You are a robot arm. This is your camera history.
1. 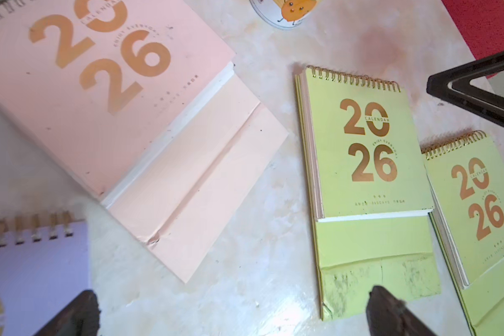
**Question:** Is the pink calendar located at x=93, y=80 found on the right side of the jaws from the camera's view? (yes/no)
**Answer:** no

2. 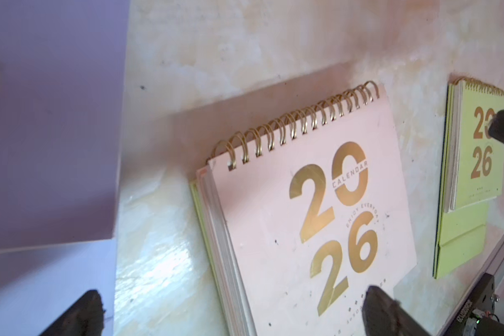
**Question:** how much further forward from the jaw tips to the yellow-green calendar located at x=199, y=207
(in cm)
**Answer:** 5.4 centimeters

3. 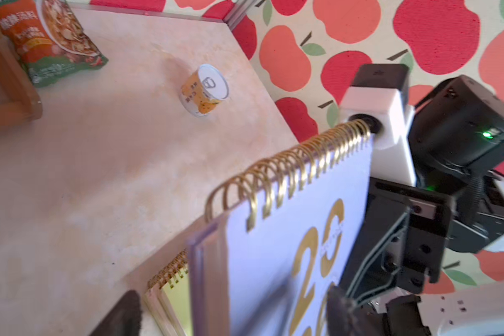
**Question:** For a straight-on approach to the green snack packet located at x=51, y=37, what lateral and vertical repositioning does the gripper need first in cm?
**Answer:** 23.4 centimeters left, 3.8 centimeters up

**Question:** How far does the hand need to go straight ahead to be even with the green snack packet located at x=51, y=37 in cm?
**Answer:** 32.5 centimeters

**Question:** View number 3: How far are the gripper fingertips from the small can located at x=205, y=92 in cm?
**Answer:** 42.4 centimeters

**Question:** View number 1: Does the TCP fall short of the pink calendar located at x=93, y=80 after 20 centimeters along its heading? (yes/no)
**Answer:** no

